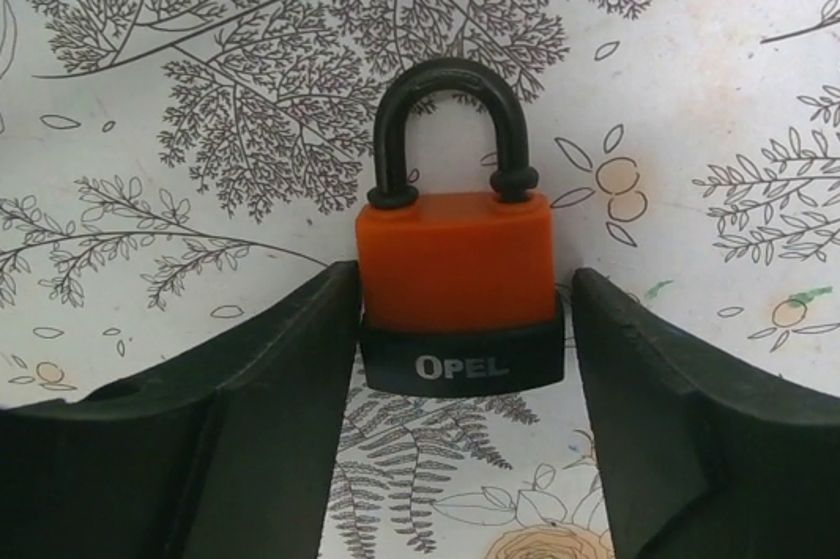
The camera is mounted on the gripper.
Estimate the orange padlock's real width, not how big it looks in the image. 1.6 inches
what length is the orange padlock 2.9 inches
